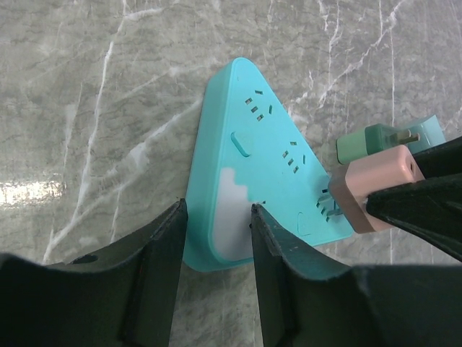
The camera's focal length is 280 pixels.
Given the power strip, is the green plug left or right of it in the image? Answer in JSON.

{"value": "right"}

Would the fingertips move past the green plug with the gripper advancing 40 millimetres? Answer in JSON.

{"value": false}

